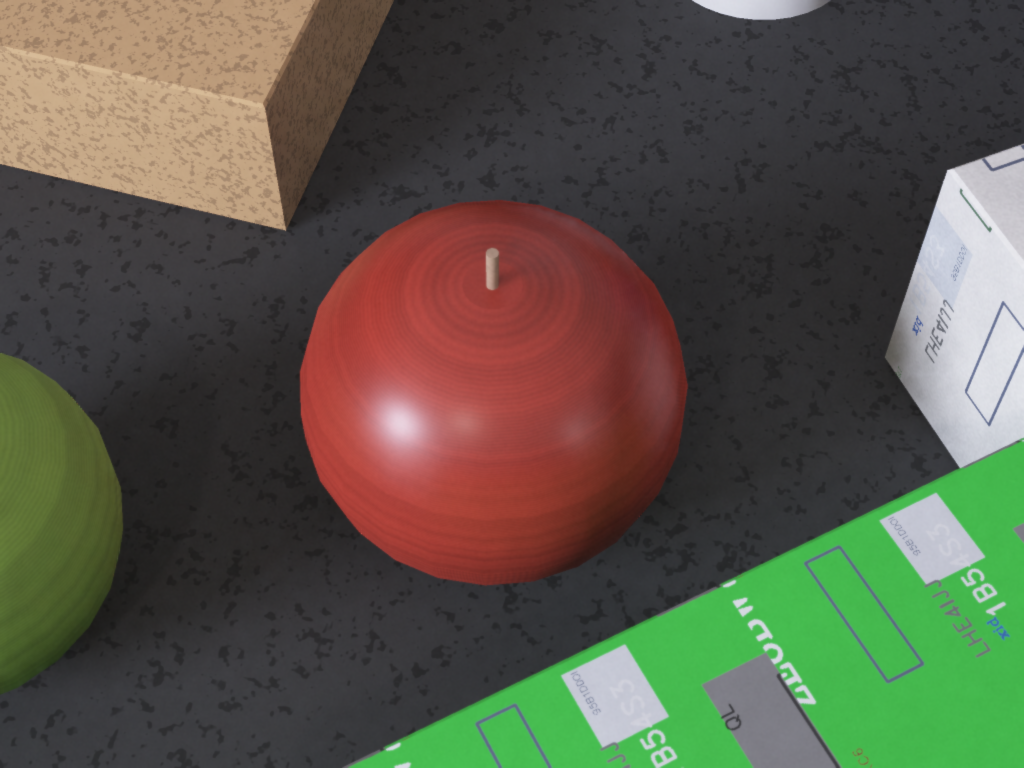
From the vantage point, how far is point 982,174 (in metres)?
0.356

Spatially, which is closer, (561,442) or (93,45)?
(561,442)

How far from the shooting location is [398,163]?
0.452 metres

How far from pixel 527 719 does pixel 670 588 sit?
95 millimetres

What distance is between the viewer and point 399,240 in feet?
1.137

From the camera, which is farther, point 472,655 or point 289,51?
point 289,51

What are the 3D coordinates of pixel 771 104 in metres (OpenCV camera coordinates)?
(0.073, -0.078, 0.465)

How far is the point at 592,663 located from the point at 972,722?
68mm

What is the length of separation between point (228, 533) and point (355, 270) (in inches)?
3.08

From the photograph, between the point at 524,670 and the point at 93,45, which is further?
the point at 93,45

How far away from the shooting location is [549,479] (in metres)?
0.328

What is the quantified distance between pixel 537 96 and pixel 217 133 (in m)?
0.099

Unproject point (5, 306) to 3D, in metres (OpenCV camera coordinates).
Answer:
(-0.130, -0.020, 0.424)

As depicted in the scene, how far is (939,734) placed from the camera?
29.1cm

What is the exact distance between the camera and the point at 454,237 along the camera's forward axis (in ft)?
1.119

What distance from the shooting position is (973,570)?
12.18 inches

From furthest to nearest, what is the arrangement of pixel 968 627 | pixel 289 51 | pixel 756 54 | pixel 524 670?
pixel 756 54, pixel 289 51, pixel 524 670, pixel 968 627

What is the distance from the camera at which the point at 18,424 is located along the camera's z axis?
0.328 metres

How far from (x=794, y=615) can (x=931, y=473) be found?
0.108m

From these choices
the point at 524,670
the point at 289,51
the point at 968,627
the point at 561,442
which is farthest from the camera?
the point at 289,51

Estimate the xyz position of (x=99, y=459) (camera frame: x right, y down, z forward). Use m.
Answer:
(-0.086, 0.016, 0.345)

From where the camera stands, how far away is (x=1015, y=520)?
0.315m

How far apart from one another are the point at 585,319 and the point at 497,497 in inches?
1.56
